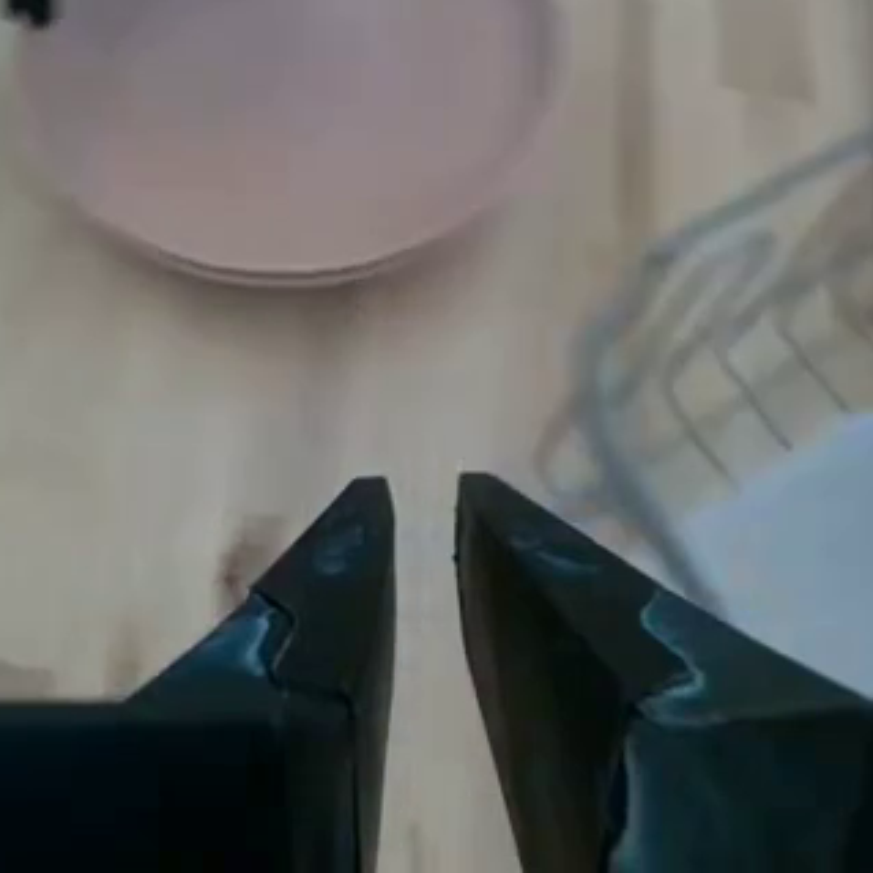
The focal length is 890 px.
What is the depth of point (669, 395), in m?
0.329
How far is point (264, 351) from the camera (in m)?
0.318
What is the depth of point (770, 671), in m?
0.061
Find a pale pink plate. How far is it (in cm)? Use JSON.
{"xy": [288, 69], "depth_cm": 34.4}
